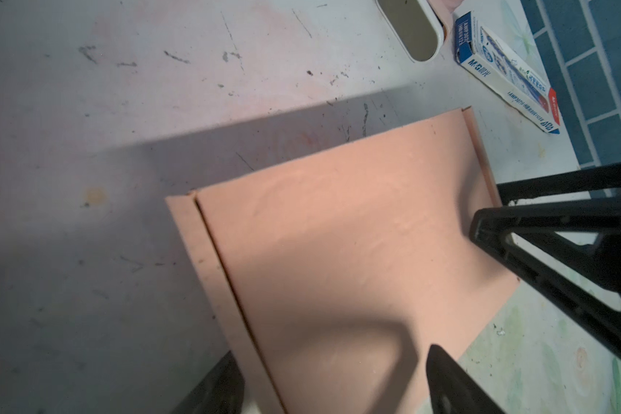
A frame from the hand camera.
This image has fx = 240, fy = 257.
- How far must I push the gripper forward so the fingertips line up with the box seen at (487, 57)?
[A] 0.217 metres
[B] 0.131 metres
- A
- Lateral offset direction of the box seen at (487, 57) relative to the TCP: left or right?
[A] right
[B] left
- A
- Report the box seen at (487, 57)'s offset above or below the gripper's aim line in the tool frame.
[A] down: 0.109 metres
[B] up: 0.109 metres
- B
